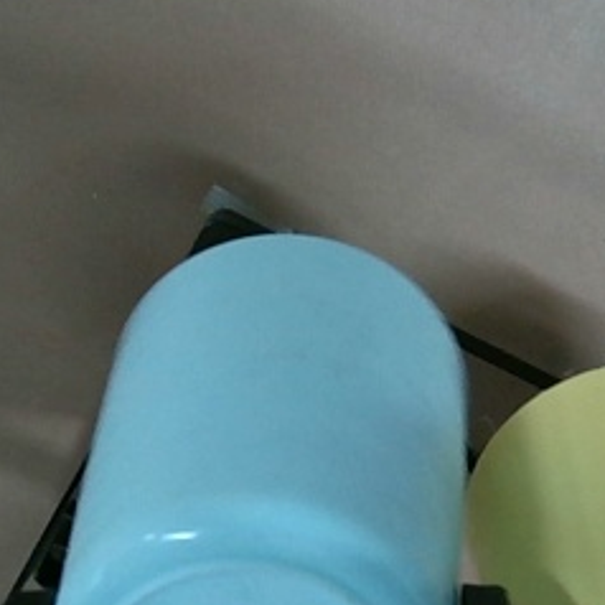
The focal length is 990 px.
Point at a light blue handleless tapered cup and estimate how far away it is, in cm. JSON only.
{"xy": [263, 565], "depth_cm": 12.9}
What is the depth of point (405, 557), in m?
0.135
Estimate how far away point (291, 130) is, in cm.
27.6
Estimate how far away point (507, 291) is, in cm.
28.9
